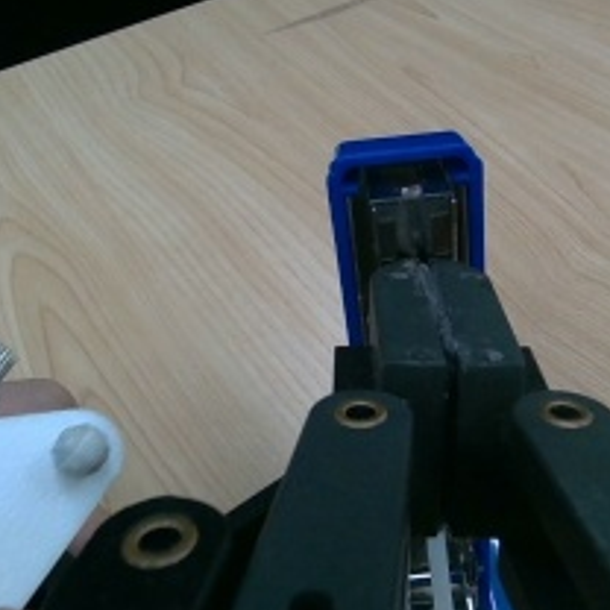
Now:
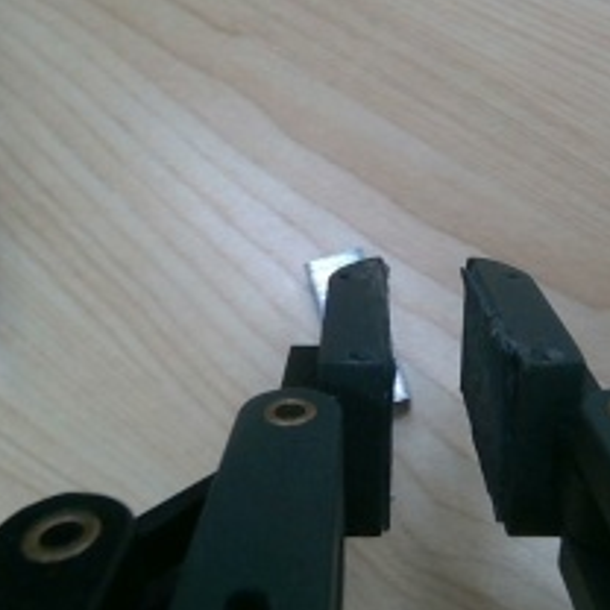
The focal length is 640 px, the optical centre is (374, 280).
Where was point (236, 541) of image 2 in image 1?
on the gripper
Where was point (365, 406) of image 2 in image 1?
on the gripper
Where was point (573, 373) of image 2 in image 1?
on the gripper
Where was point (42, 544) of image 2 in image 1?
on the gripper
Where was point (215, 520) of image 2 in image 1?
on the gripper
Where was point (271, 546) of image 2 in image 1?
on the gripper
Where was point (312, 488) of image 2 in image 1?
on the gripper
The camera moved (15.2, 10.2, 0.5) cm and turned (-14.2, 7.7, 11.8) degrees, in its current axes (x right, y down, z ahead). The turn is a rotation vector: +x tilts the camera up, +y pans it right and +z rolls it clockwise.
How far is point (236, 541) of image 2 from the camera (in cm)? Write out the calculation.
Same point in image 1: it moves with the camera, so can't triangulate
Estimated depth: about 5.4 cm
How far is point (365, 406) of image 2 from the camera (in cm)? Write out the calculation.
Same point in image 1: it moves with the camera, so can't triangulate
Estimated depth: about 7.6 cm
